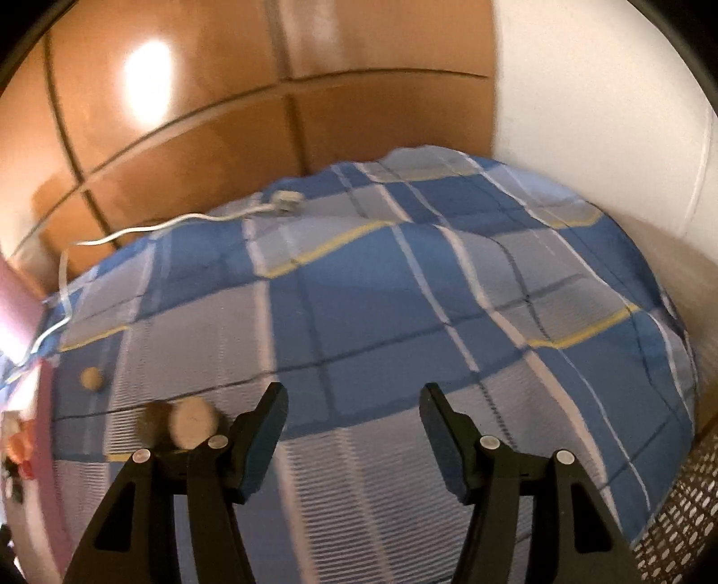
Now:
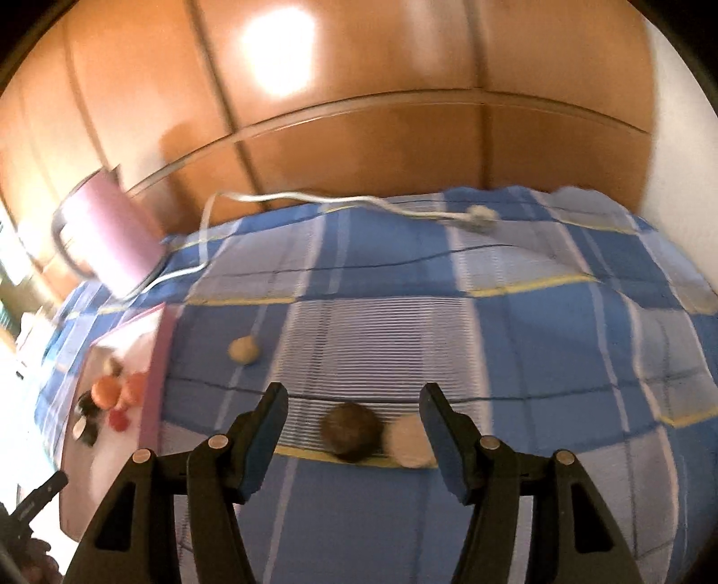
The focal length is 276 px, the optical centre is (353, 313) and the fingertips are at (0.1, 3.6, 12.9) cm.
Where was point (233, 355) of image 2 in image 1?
[85, 386]
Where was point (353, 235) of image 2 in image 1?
[173, 253]
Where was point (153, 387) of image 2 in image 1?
[43, 432]
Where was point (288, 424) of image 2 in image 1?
[121, 434]
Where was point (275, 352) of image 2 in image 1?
[114, 375]
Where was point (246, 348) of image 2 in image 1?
[92, 377]
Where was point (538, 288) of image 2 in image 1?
[332, 249]
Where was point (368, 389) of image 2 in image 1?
[177, 388]
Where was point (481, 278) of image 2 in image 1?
[275, 258]
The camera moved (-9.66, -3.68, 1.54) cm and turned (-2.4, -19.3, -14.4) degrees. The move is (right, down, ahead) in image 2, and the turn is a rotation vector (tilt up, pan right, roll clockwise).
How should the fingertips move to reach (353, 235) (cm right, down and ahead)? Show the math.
Same point in image 1: (173, 253)
Lens distortion: too large to triangulate
Depth ≈ 33.7 cm
Right of the camera ≈ 0.0 cm
Down from the camera ≈ -9.8 cm
Offset = (right, down, depth) − fingertips = (0.0, -9.8, 33.7) − (0.1, 3.6, 12.9) = (-0.1, -13.4, 20.8) cm
Between the fingers? no
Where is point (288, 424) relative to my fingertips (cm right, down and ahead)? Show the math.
Same point in image 1: (121, 434)
Lens distortion: too large to triangulate
Depth ≈ 20.1 cm
Right of the camera ≈ -5.1 cm
Down from the camera ≈ 8.7 cm
Offset = (right, down, depth) − fingertips = (-5.1, 8.7, 20.1) − (0.1, 3.6, 12.9) = (-5.2, 5.1, 7.2) cm
Between the fingers? no
